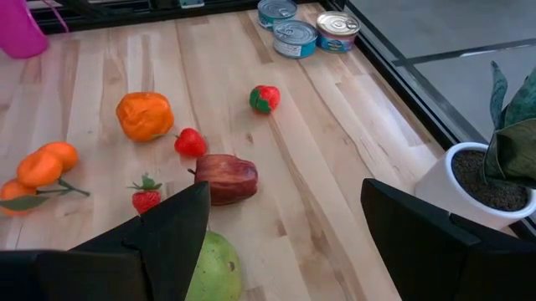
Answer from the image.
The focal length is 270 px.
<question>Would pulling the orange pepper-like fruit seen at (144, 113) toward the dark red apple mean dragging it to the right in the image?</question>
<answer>Yes</answer>
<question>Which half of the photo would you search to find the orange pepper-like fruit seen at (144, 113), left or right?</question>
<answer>Left</answer>
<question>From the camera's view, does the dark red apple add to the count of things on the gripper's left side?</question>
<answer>Yes</answer>
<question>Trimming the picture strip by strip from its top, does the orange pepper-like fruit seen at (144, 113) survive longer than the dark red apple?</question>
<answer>No</answer>
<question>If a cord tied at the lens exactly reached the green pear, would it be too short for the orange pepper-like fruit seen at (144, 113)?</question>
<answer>Yes</answer>
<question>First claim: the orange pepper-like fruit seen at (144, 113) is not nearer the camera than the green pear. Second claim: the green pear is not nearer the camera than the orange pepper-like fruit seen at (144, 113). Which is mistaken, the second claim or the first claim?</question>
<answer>The second claim</answer>
